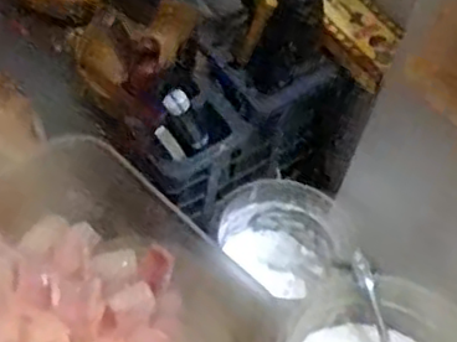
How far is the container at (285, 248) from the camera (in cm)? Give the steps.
Edges: (216, 240), (339, 240)
Real span ≈ 12.3 cm
Span in the image = 339 - 216 = 123 px
Focal length ≈ 800 px
Depth = focal length · real span / span in the image = 800 · 12.3 / 123 = 80.0 cm
